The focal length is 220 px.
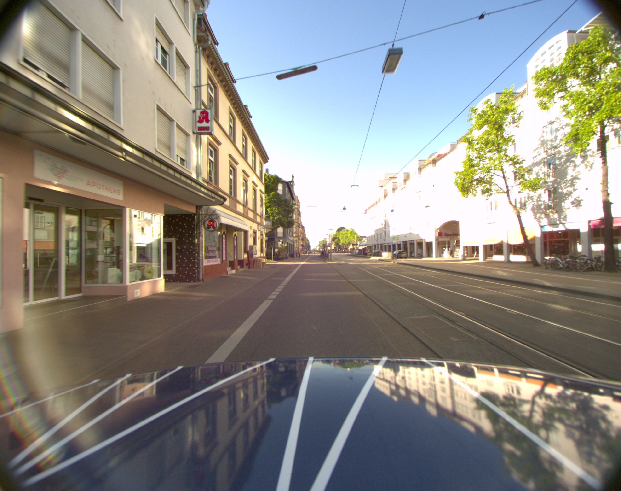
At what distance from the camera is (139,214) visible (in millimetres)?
6744

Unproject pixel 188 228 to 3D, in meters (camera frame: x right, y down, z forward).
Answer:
(-5.59, -0.88, 9.87)

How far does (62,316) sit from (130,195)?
11.4ft

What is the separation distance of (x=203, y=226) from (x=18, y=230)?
236 inches

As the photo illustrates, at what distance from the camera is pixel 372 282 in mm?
10554

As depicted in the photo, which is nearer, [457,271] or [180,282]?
[180,282]

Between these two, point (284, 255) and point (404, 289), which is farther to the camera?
point (284, 255)

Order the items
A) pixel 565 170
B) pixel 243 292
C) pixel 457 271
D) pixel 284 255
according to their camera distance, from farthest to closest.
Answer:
pixel 284 255
pixel 565 170
pixel 457 271
pixel 243 292

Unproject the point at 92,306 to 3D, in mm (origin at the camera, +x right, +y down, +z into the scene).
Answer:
(-5772, 1554, 5745)

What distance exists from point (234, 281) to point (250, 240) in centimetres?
756

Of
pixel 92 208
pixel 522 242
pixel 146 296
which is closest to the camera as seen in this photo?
pixel 92 208

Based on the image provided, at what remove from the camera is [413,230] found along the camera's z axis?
145 feet

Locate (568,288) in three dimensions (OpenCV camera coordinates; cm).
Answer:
(976, 153, 828)

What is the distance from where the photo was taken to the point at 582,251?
54.0 feet

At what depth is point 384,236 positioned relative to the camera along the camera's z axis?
60728mm

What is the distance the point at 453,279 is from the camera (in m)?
12.1

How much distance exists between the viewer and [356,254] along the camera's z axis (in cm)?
6418

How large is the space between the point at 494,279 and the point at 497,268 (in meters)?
9.99

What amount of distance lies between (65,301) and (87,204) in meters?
3.10

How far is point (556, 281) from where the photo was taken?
10.4 metres

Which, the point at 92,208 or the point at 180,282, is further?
the point at 180,282

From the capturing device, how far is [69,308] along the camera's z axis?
5.50 metres

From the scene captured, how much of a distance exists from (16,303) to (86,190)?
2668 millimetres
